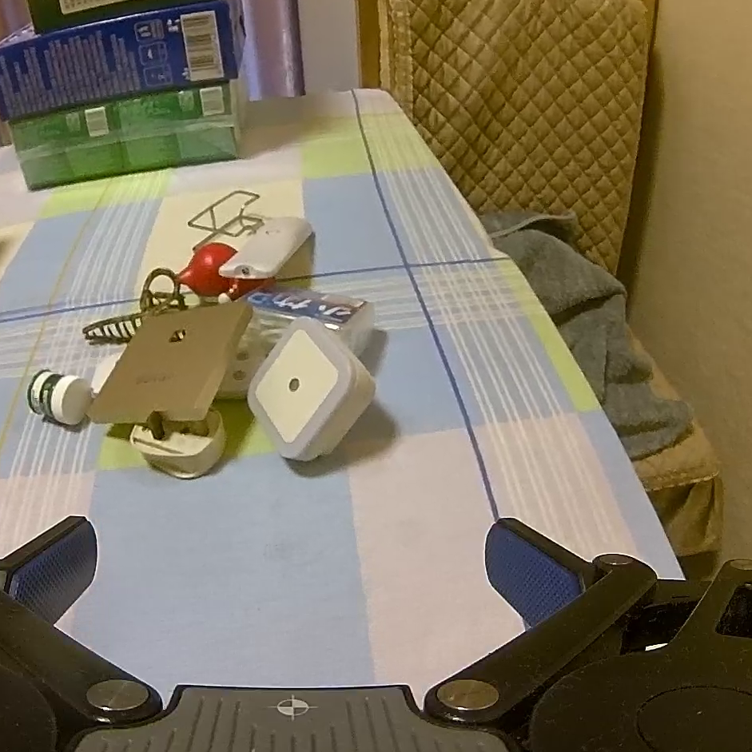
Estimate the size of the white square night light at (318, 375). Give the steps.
True size ≈ 6.8 cm
Edges: (270, 438), (345, 342)
Apparent size = √((345 − 270)² + (438 − 342)²) = 122 px
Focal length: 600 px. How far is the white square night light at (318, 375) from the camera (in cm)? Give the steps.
Distance = focal length × true size / apparent size = 600 × 6.8 / 122 = 33.4 cm
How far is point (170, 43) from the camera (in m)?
0.546
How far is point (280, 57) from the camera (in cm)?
148.1
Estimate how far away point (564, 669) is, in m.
0.061
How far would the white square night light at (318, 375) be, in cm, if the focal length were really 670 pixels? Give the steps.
Distance = focal length × true size / apparent size = 670 × 6.8 / 122 = 37.3 cm
